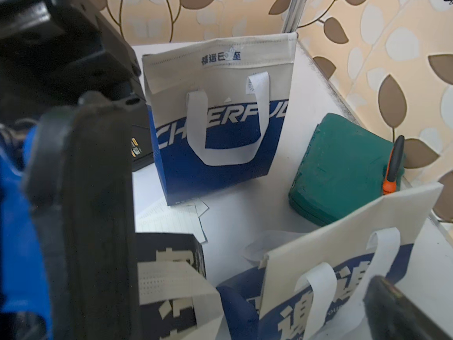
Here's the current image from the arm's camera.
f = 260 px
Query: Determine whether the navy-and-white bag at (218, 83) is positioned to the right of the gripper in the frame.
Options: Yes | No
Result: No
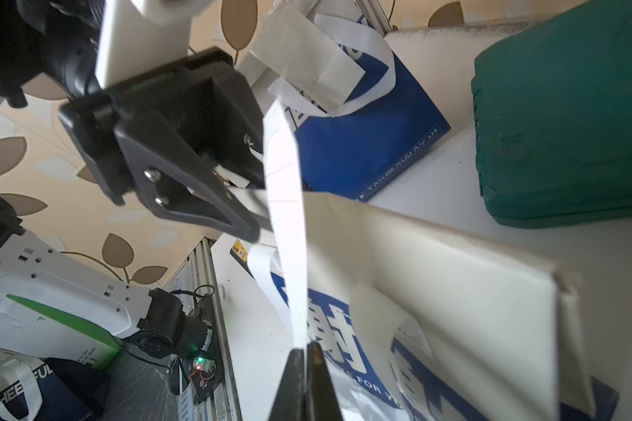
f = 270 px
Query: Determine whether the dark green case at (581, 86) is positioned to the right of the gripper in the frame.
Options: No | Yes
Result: Yes
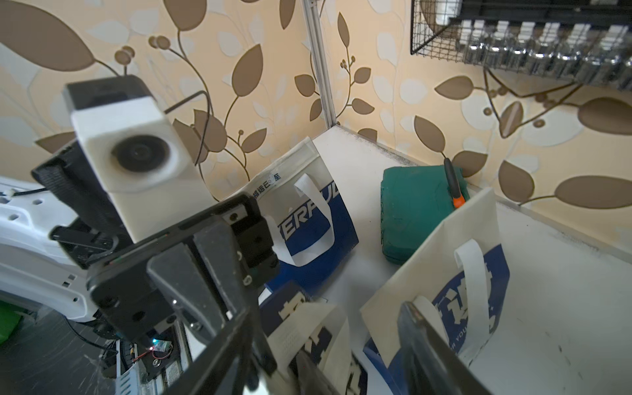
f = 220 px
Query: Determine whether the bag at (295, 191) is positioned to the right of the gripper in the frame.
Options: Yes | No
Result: No
